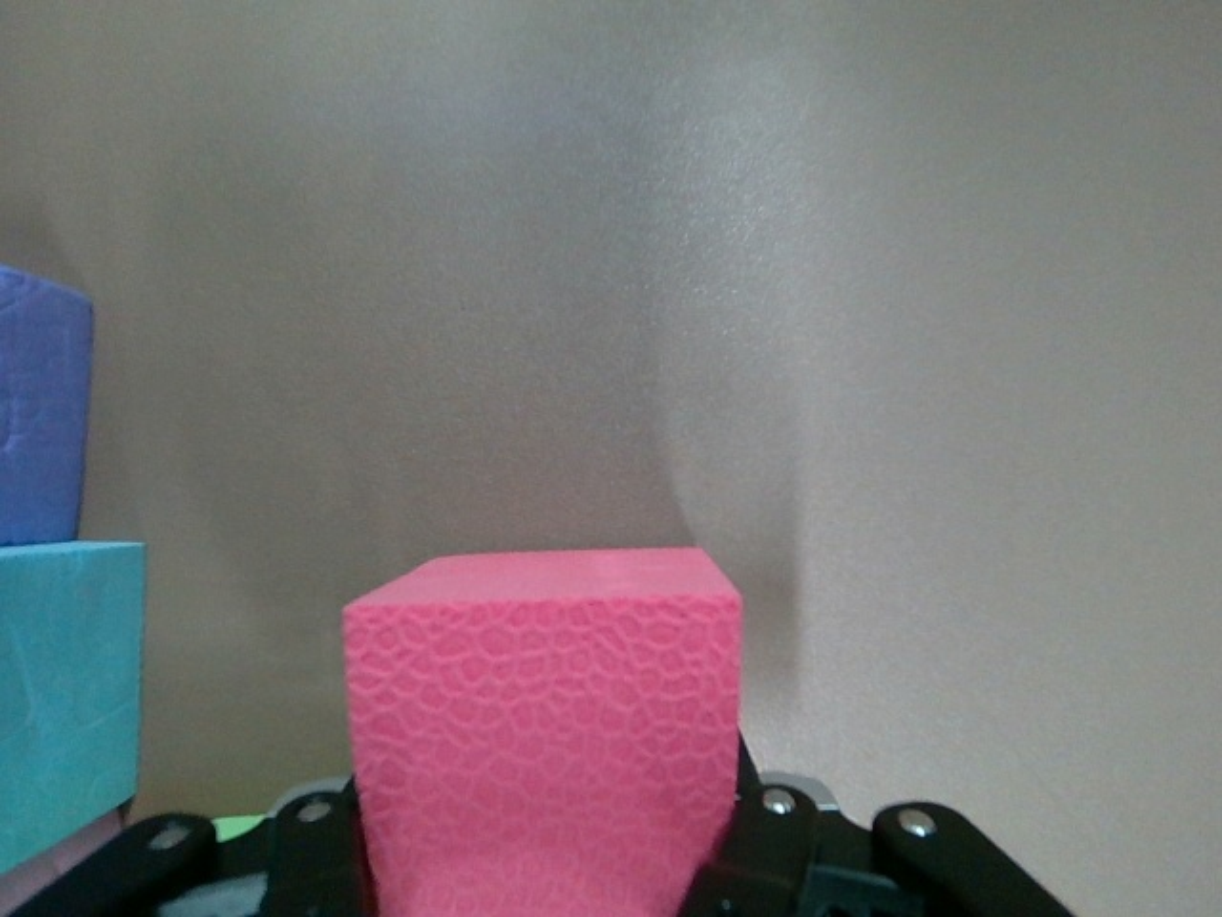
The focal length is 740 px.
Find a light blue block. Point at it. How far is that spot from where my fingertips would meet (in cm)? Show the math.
Where the fingertips would meet: at (567, 730), depth ≈ 16.4 cm
Light blue block: at (73, 593), depth ≈ 15.4 cm
Ahead = object depth − fingertip depth = 15.4 − 16.4 = -1.0 cm
Right of the fingertips ≈ -10.4 cm
Down from the fingertips ≈ -3.2 cm
Straight-line distance = √(ahead² + right² + down²) = √((-1.0)² + (-10.4)² + (-3.2)²) = 10.9 cm
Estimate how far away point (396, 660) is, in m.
0.108
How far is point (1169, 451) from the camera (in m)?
0.174
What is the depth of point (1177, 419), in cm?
17.4
